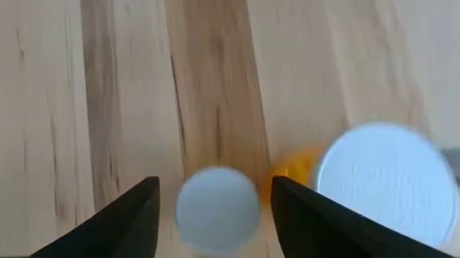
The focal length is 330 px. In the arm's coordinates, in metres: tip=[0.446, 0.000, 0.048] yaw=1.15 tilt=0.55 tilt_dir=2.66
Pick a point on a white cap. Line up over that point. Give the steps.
White cap: pixel (385, 174)
Spot straight below the gripper: (221, 187)
Gap right in the image ≈ 0.050 m
Gap up in the image ≈ 0.004 m
Image right, in the arm's axes = (cos(yaw), sin(yaw)) = (cos(1.15), sin(1.15)) = (0.408, 0.913)
Image up, in the arm's axes = (-sin(yaw), cos(yaw)) = (-0.913, 0.408)
Move = gap right × image right + gap up × image up = 0.050 × (0.408, 0.913) + 0.004 × (-0.913, 0.408) = (0.017, 0.047) m
Target = tip + move = (0.446, 0.000) + (0.017, 0.047) = (0.463, 0.047) m
Distance to move = √(0.017² + 0.047²) = 0.050 m
Lined up before moving (within 0.02 m)? 0.050 ≥ 0.02, so no
